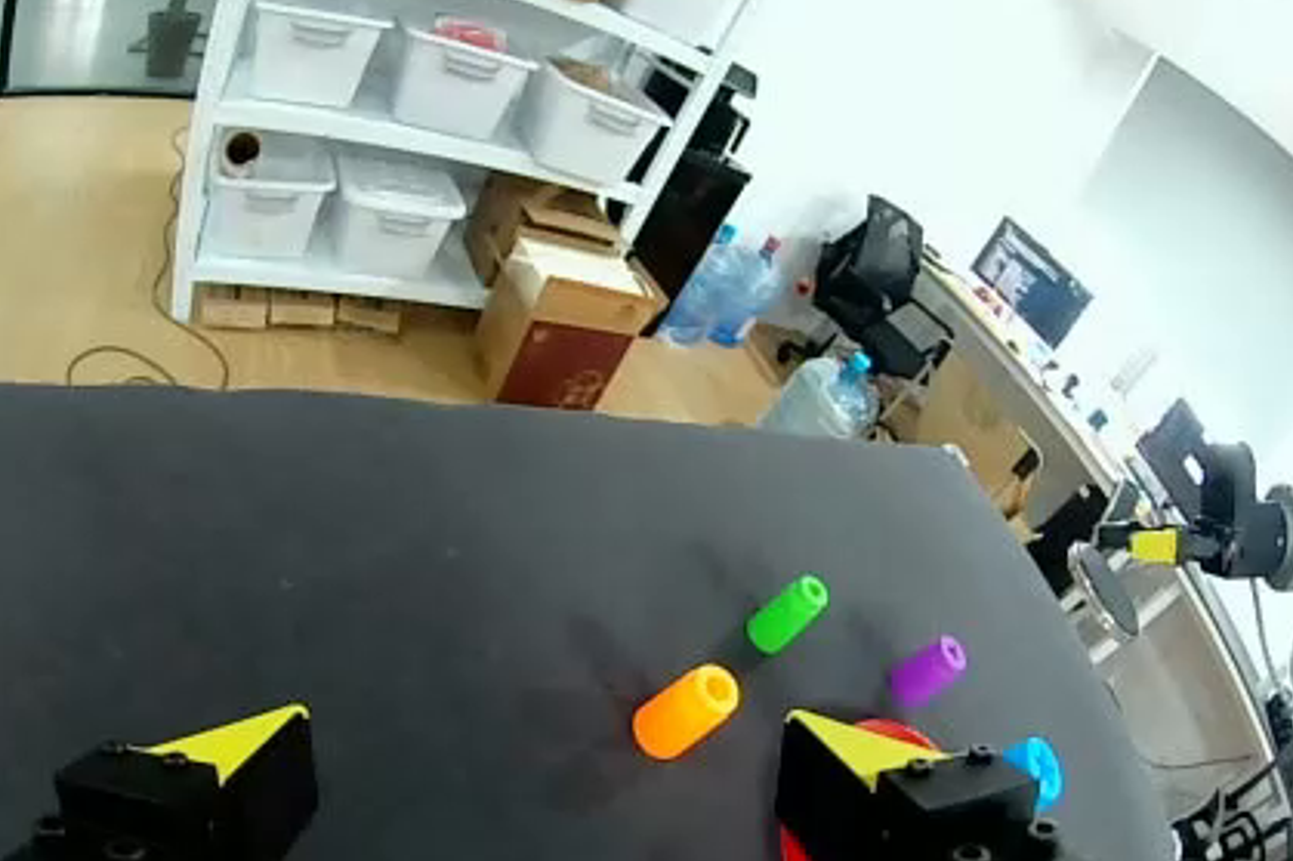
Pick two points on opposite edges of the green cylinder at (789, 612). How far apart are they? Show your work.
True size ≈ 5.7 cm
Edges: (754, 644), (821, 584)
Size in the image = √((821 − 754)² + (644 − 584)²) = 90 px
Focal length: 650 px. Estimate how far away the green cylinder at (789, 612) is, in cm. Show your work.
Depth = focal length × true size / size in the image = 650 × 5.7 / 90 = 41.2 cm
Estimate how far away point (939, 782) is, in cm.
7.0
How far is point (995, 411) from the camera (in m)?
1.80
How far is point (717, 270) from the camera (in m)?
2.27
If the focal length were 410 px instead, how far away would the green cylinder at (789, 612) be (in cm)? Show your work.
Depth = focal length × true size / size in the image = 410 × 5.7 / 90 = 26.0 cm
